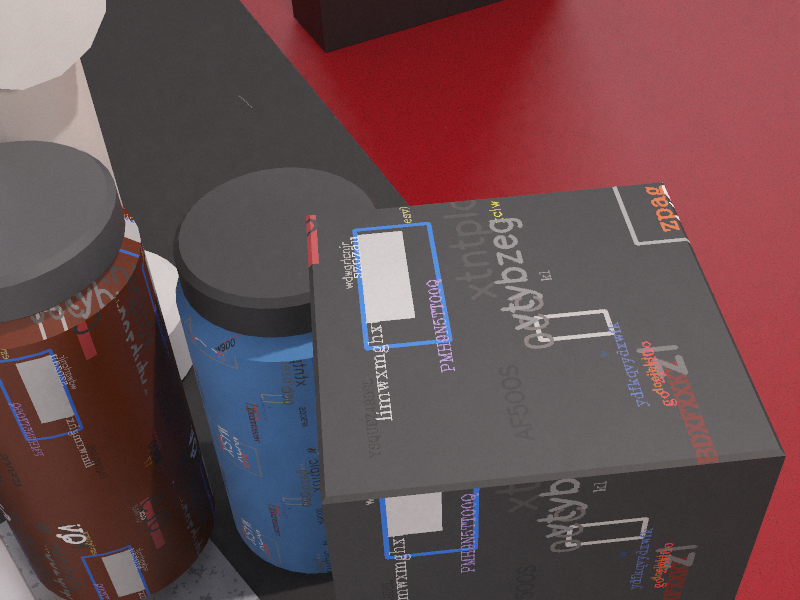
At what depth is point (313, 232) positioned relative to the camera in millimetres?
202

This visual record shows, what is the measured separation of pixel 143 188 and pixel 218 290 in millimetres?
272

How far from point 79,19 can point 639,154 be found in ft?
4.536

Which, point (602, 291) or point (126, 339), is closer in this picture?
point (602, 291)

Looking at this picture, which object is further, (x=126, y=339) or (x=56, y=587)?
(x=56, y=587)

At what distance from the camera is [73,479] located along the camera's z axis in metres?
0.306

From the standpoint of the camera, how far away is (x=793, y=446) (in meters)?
1.207

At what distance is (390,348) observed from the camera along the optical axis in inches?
7.06

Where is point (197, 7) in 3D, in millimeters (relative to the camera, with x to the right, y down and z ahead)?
(-129, -186, 664)

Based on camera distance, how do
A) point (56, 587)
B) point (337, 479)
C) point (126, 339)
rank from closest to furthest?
point (337, 479) < point (126, 339) < point (56, 587)

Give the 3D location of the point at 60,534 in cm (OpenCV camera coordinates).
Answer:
(-10.6, 7.3, 32.5)

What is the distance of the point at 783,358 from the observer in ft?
4.277

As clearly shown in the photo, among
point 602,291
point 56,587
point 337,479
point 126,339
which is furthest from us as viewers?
point 56,587

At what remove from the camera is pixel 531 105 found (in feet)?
5.641

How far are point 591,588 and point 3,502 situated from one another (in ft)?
0.691

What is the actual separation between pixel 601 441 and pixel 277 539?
210mm

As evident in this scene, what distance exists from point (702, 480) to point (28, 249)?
0.177m

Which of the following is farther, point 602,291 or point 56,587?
point 56,587

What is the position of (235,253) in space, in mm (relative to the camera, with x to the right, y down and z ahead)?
(-45, -13, 289)

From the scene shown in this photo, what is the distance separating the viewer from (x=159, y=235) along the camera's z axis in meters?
0.505

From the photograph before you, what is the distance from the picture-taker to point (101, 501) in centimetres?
31.7

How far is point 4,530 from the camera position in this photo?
386 millimetres
